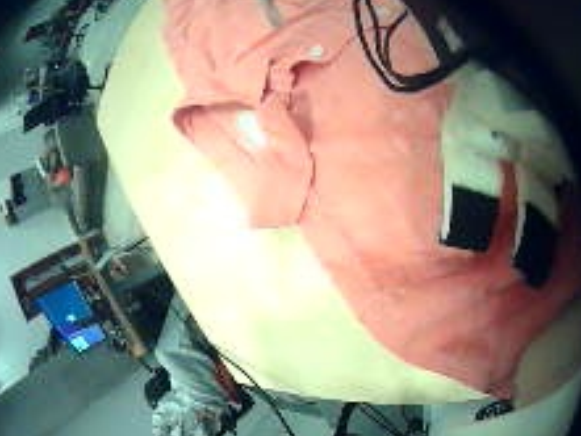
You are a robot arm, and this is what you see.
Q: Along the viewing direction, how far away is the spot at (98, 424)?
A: 51.9 centimetres
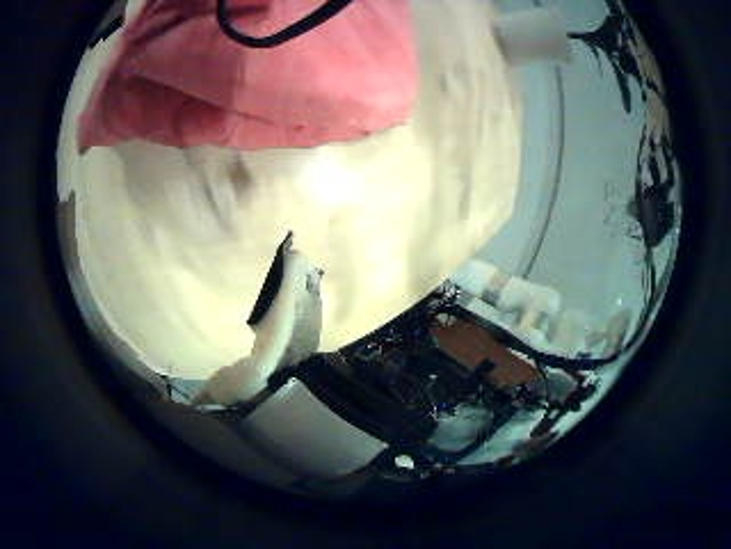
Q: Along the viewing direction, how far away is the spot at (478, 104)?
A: 27.0 centimetres
